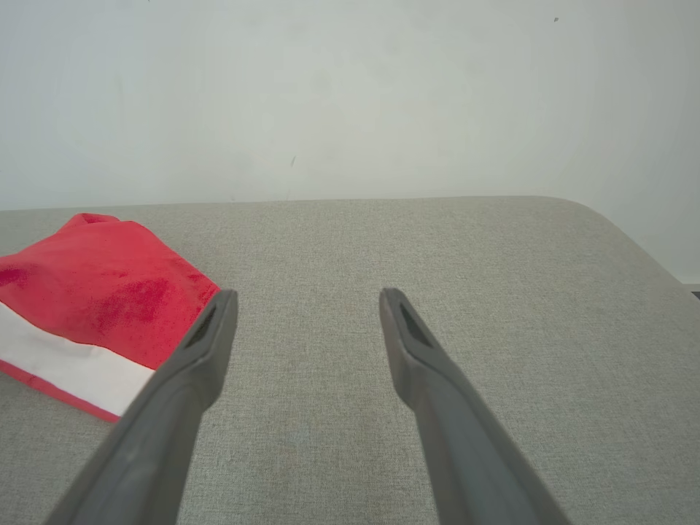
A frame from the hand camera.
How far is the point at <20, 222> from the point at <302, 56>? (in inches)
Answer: 17.8
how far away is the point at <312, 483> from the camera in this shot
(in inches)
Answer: 8.3
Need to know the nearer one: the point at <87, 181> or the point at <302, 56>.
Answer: point at <302, 56>
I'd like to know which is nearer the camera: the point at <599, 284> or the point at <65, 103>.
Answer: point at <599, 284>
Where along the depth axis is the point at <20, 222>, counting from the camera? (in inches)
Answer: 17.0
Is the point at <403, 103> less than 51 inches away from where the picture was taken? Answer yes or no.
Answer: Yes
